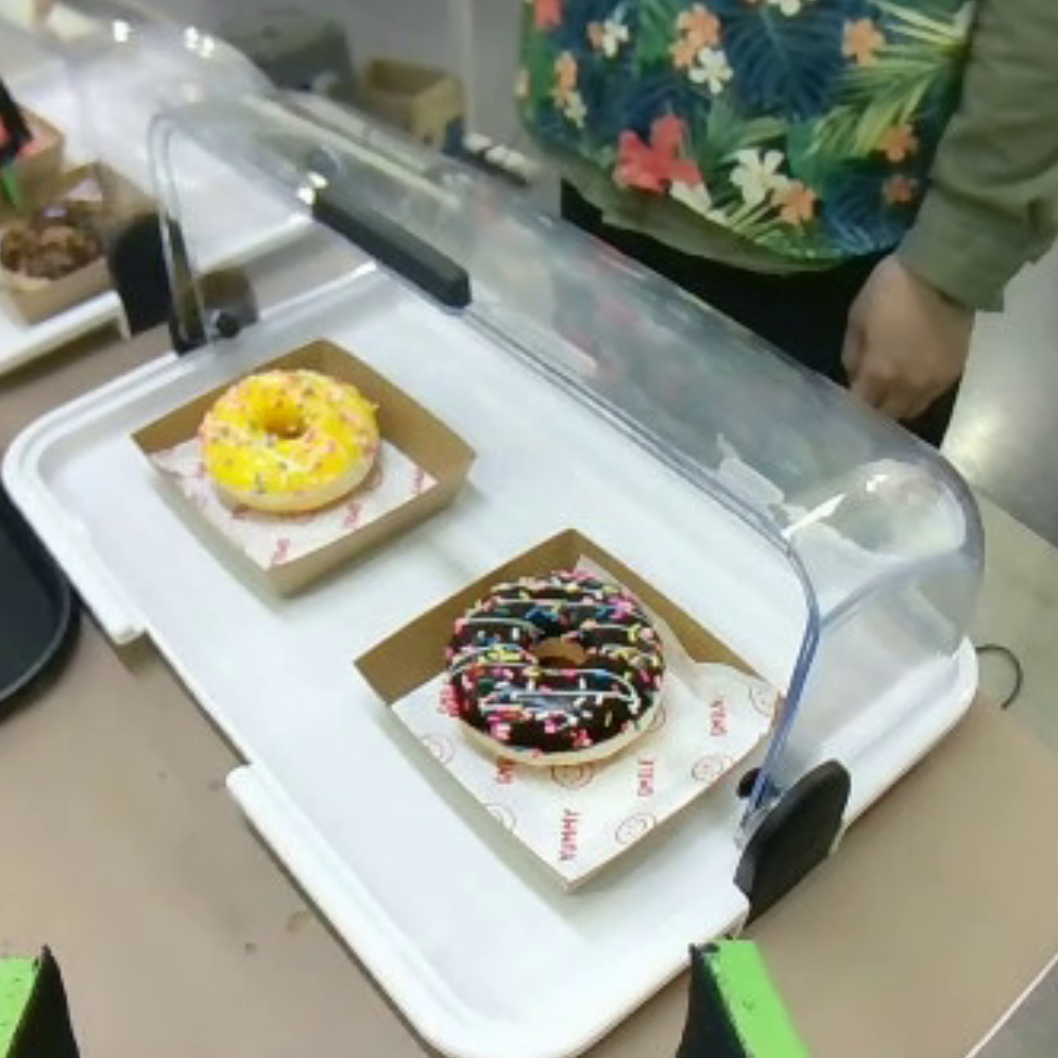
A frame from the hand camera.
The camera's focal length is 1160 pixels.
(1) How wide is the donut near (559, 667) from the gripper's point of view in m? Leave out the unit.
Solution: 0.090
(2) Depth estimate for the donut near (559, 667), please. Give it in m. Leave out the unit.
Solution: 0.478
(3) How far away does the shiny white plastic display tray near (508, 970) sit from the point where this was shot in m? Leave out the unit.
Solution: 0.423
